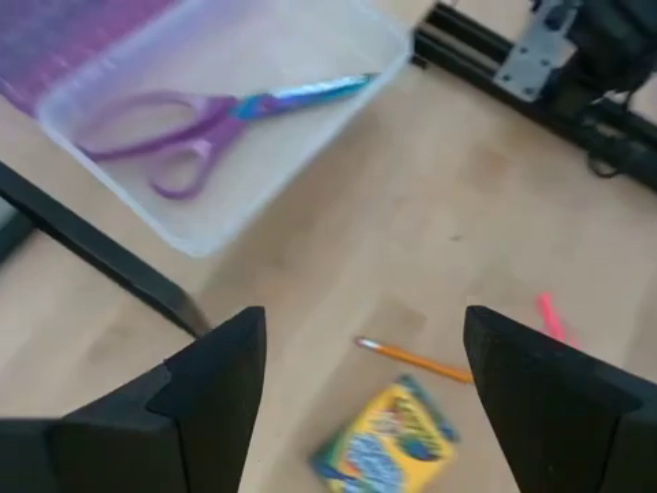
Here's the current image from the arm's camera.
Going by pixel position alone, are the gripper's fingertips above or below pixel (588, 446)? Above.
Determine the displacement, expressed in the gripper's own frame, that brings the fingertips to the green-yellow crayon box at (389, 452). 3.9 cm right, then 21.8 cm down, then 18.1 cm forward.
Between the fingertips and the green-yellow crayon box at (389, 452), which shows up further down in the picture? The green-yellow crayon box at (389, 452).
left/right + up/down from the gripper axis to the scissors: 9.2 cm left, then 2.7 cm up.
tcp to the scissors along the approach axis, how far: 19.4 cm.
